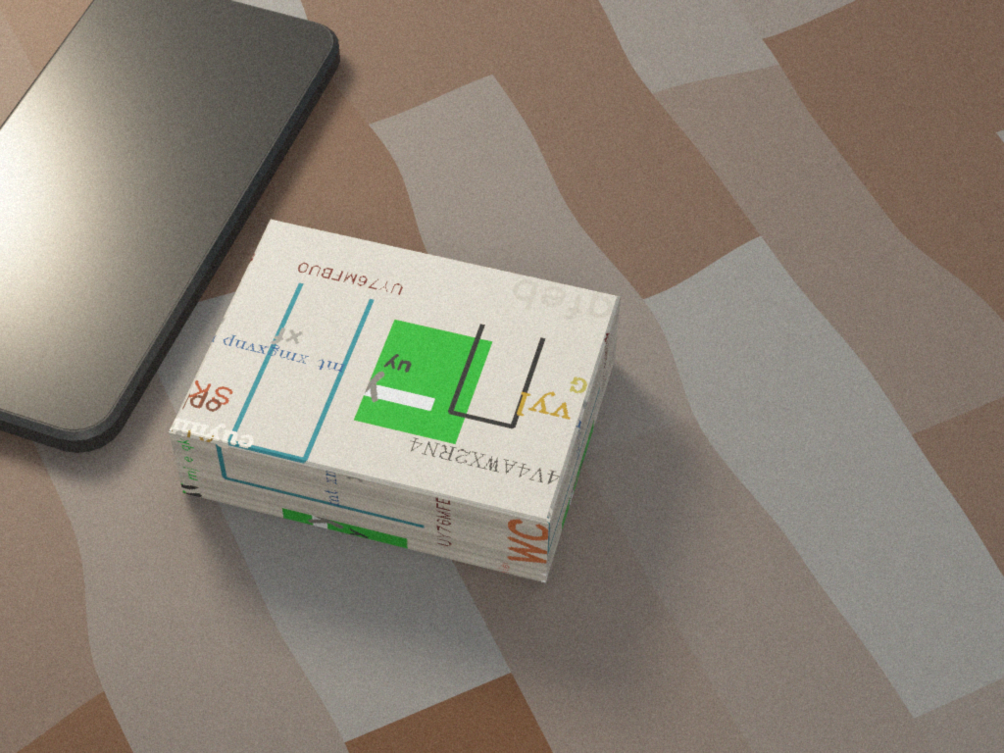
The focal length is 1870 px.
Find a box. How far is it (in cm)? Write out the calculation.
Pixel: (400, 398)
Endpoints: (209, 347), (589, 441)
Size in the image = √((589 - 209)² + (441 - 347)²) = 391 px
Physical size ≈ 9.0 cm
Depth = focal length × physical size / size in the image = 1870 × 9.0 / 391 = 43.0 cm
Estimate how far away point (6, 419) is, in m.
0.44
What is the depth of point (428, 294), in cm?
44.0
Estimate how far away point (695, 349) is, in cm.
46.4
